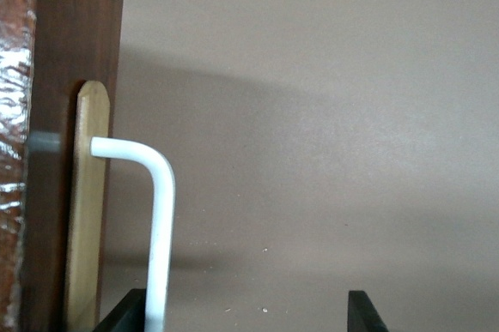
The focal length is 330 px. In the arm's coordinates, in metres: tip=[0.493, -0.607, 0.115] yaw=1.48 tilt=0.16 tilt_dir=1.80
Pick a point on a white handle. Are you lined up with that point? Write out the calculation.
White handle: pixel (102, 147)
Where the gripper would land: (237, 249)
Gap right in the picture ≈ -0.057 m
Gap up in the picture ≈ 0.077 m
Picture right, in the arm's axes = (cos(yaw), sin(yaw)) = (cos(1.48), sin(1.48)) = (0.091, 0.996)
Picture up, in the arm's axes = (-sin(yaw), cos(yaw)) = (-0.996, 0.091)
Move = gap right × picture right + gap up × picture up = -0.057 × (0.091, 0.996) + 0.077 × (-0.996, 0.091) = (-0.082, -0.050) m
Goal = tip + move = (0.493, -0.607) + (-0.082, -0.050) = (0.411, -0.657) m
Distance to move = √((-0.082)² + (-0.050)²) = 0.096 m
Lined up (within 0.02 m)? 0.096 ≥ 0.02, so no
